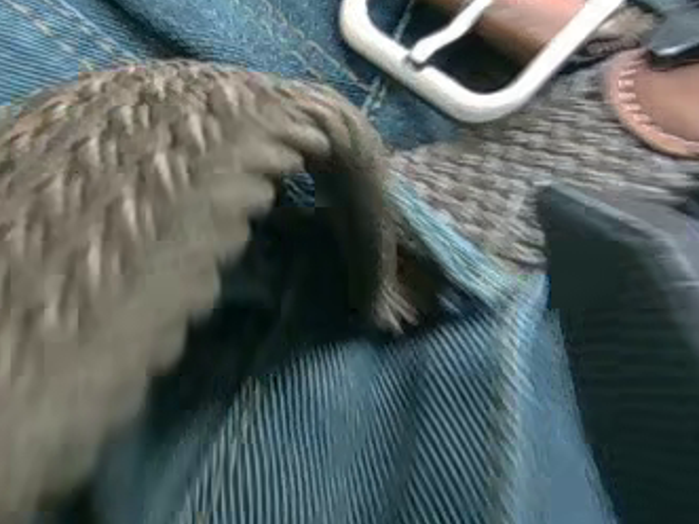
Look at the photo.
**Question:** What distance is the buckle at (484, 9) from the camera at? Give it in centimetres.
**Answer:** 16.7

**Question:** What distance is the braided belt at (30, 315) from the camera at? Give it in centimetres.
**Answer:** 7.4

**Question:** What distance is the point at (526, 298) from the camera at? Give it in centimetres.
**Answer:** 12.4

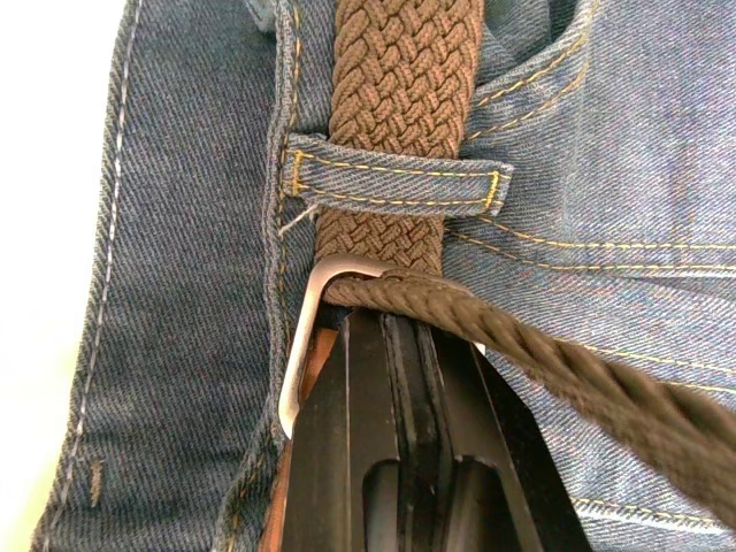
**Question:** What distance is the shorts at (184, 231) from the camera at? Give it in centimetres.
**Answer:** 9.6

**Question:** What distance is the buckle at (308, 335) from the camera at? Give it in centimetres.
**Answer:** 9.0

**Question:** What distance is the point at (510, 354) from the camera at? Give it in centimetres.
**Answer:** 6.4

